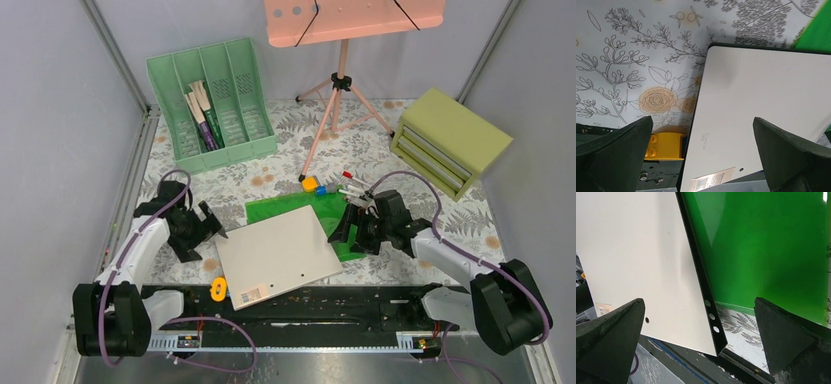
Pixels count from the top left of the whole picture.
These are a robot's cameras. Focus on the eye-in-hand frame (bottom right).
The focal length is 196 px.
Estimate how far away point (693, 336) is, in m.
0.198
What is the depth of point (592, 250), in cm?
31.7
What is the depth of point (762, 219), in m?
0.130
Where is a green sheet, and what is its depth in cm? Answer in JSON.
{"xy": [759, 235], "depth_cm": 13.7}
